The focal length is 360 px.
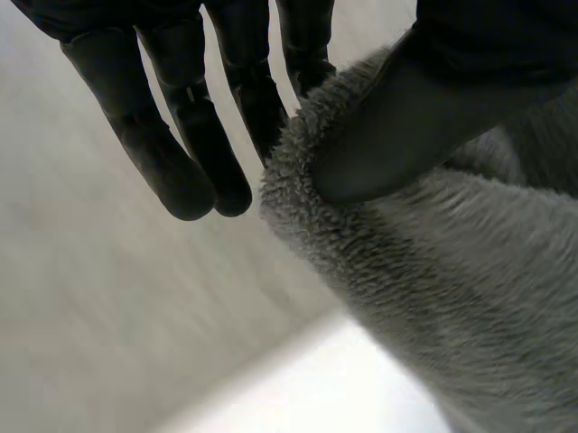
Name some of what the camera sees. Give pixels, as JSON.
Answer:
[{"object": "towel", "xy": [452, 298]}]

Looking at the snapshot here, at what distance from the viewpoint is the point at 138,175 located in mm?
587

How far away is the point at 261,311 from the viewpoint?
63.4 centimetres

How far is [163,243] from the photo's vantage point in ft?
1.93

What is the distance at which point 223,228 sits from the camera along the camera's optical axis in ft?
2.06

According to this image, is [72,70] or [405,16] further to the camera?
[405,16]

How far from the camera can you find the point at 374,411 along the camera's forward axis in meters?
0.42

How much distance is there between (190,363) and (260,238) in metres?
0.24

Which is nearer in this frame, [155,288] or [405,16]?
[155,288]

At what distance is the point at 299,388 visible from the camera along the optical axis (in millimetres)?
541

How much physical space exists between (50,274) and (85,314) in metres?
0.08

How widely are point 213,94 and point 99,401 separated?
543 mm

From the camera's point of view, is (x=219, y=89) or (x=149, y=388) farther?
(x=219, y=89)

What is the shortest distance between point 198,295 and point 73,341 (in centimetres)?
19.1

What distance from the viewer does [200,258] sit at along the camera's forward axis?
1.989ft

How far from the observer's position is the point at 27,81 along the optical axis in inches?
21.39

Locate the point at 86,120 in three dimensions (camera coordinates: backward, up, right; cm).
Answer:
(-56.7, 16.0, -32.8)

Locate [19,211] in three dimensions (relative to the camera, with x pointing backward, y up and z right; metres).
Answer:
(-0.520, 0.012, -0.400)
